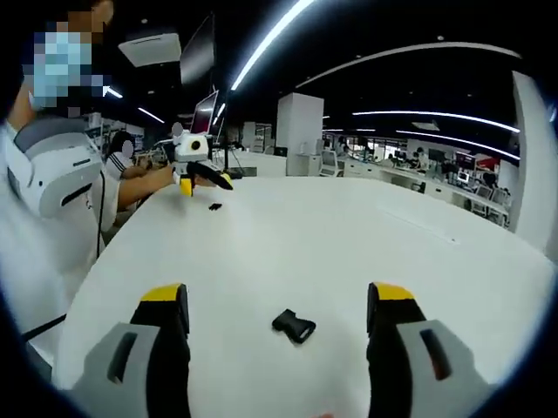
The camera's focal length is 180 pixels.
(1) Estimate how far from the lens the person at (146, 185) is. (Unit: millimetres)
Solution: 434 mm.
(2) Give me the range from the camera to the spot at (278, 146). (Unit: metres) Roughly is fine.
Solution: 5.29 m.
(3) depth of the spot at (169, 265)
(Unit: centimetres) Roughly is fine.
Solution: 18 cm.
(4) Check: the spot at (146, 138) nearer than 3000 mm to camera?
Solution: Nope.
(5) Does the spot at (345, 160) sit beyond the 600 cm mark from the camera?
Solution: Nope.
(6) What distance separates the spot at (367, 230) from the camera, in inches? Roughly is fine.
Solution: 13 in.
